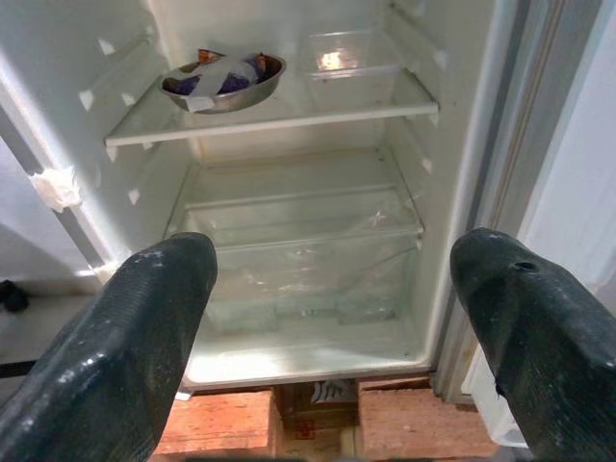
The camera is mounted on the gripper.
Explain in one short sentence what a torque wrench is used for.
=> A torque wrench is used to tighten bolts or nuts to a specific torque.
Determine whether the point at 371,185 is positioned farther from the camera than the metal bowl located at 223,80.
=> yes
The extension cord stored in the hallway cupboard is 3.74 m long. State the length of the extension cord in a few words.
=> 3.74 m
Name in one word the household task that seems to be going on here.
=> Refrigerating
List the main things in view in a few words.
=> Open fridge, shelves, metal bowl, packets, clear drawer, bricks, black gripper fingers
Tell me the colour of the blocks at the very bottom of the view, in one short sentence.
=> The blocks are reddish-orange.
